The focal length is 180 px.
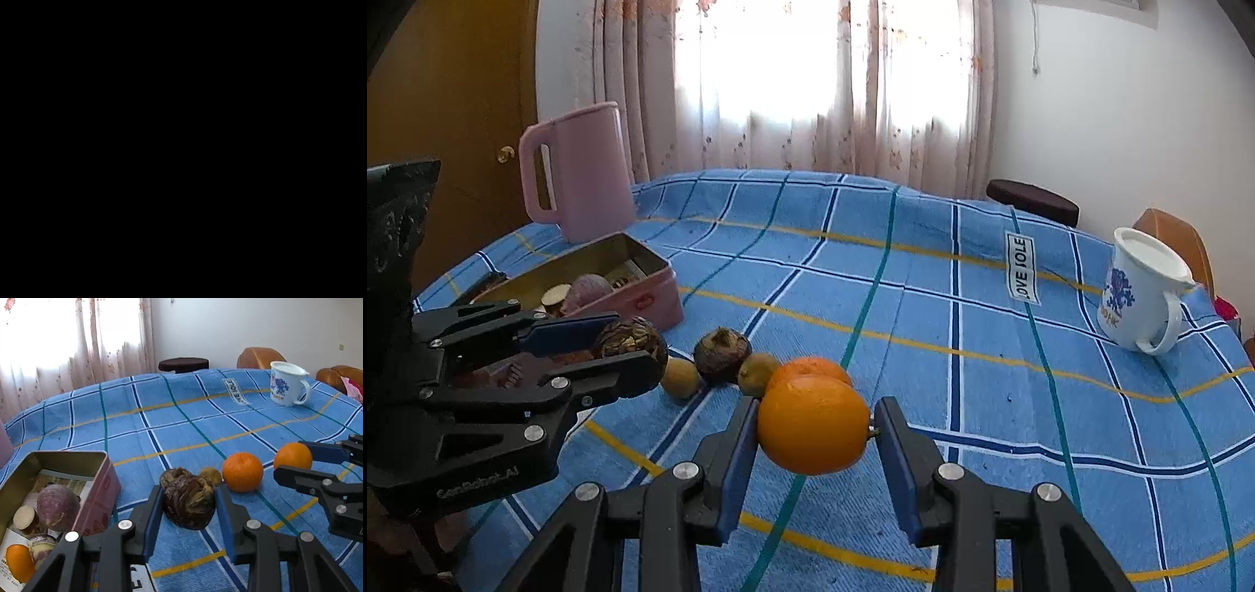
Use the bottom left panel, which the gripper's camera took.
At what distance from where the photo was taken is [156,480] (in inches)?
8.37

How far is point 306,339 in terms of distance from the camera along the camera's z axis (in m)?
1.753

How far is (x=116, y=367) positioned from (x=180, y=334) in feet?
3.748

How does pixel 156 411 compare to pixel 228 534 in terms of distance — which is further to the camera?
pixel 156 411

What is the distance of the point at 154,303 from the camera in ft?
6.333

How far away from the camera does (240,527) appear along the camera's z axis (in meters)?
0.075

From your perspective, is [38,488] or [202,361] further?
[202,361]

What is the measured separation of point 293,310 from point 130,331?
7.059ft

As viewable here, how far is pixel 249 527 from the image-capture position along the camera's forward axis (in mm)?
72

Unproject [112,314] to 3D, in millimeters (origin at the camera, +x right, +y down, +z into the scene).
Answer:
(-688, -1273, 1334)

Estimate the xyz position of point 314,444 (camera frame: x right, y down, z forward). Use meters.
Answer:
(0.124, 0.000, 0.137)

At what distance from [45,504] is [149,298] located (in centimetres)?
258.6

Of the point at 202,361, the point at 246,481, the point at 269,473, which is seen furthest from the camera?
the point at 202,361

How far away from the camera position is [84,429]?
0.328m

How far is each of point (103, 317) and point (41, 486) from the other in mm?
1635

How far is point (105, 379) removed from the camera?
1462 mm

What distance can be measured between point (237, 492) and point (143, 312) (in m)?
2.425

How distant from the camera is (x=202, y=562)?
0.420 feet

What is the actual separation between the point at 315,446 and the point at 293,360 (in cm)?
262.8

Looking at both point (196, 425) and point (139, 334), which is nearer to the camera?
point (196, 425)

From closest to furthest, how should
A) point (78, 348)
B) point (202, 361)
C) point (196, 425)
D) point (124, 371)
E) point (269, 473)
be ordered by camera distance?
1. point (269, 473)
2. point (196, 425)
3. point (78, 348)
4. point (124, 371)
5. point (202, 361)

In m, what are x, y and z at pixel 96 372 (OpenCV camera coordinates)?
(-0.704, -0.592, 1.293)

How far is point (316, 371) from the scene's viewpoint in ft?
6.451
